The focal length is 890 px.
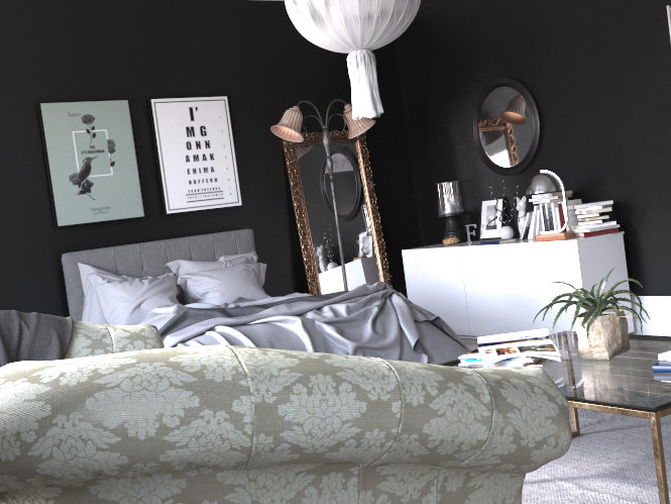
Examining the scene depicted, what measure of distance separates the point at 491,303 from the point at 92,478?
665cm

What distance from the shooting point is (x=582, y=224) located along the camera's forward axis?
23.9 feet

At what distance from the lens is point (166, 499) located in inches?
66.5

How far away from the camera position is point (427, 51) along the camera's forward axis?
930cm

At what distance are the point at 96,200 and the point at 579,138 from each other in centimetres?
425

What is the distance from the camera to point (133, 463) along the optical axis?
1528 millimetres

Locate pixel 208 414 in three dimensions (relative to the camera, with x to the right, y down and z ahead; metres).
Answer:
(-0.21, 0.27, 1.53)

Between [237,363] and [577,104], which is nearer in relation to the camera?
[237,363]

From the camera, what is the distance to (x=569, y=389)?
10.9 ft

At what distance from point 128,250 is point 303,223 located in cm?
179

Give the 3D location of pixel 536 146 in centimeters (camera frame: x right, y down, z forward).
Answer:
(184, -96, 810)

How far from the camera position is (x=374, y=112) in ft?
16.6

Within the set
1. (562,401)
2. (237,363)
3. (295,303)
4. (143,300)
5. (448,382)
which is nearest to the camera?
(237,363)

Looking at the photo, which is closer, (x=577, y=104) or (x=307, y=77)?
(x=577, y=104)

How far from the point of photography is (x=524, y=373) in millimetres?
1947

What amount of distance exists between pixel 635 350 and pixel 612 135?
3.90 meters

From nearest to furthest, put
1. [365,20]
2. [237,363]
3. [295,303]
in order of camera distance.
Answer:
[237,363], [365,20], [295,303]

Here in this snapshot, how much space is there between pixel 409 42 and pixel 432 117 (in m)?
0.87

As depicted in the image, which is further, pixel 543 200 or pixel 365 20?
pixel 543 200

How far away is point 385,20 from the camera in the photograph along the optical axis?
4874 millimetres

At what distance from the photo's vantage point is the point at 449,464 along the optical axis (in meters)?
1.82

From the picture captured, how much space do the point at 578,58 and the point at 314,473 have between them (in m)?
6.53

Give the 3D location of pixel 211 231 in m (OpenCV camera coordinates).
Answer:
(-1.17, -0.19, 8.56)
